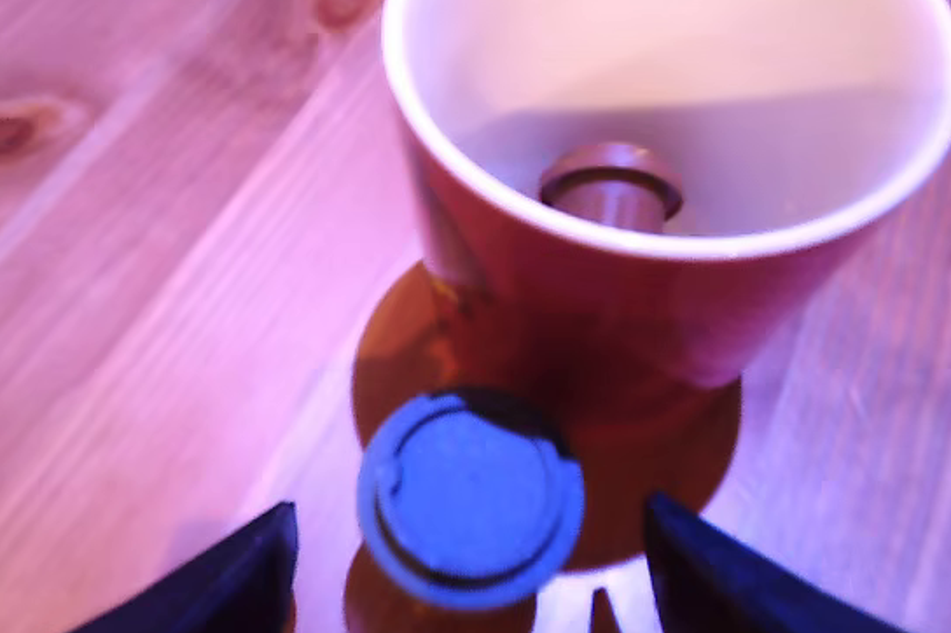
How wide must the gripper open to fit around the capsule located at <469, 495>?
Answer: 3.6 cm
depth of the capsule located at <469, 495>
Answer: 12.4 cm
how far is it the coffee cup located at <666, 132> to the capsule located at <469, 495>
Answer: 9.6 cm
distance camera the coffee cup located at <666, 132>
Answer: 17.2 cm
